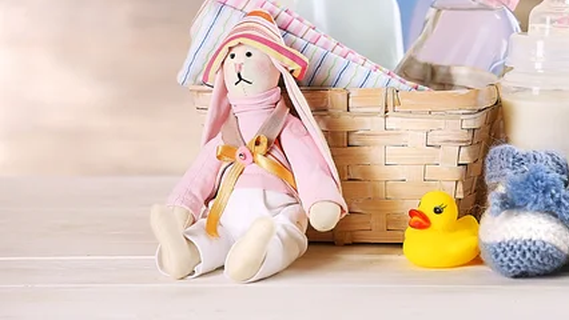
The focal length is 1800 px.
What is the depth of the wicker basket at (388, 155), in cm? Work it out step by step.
Endpoints: (302, 91), (498, 91)
True size ≈ 13.3 cm
Size in the image = 498 - 302 = 196 px
Distance from the camera = focal length * true size / size in the image = 1800 * 13.3 / 196 = 122.1 cm
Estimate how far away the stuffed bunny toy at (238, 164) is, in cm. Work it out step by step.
Endpoints: (253, 10), (251, 282)
True size ≈ 18.2 cm
Size in the image = sqrt((253 - 251)^2 + (282 - 10)^2) = 272 px
Distance from the camera = focal length * true size / size in the image = 1800 * 18.2 / 272 = 120.4 cm
